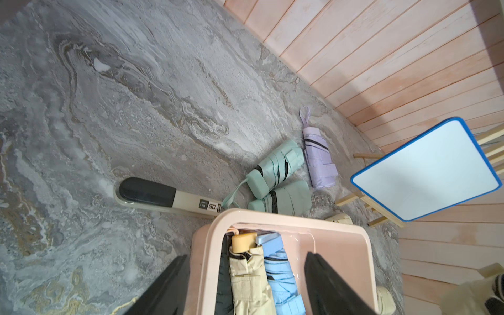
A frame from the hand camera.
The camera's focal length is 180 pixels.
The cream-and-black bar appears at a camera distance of 22 cm.
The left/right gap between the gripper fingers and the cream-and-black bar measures 13 cm left.
